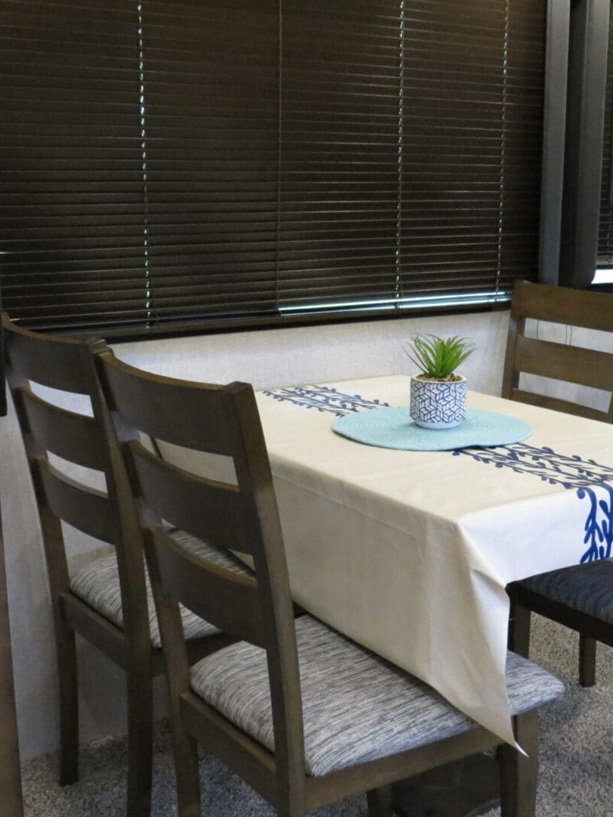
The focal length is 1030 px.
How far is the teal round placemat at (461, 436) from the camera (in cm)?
195.4
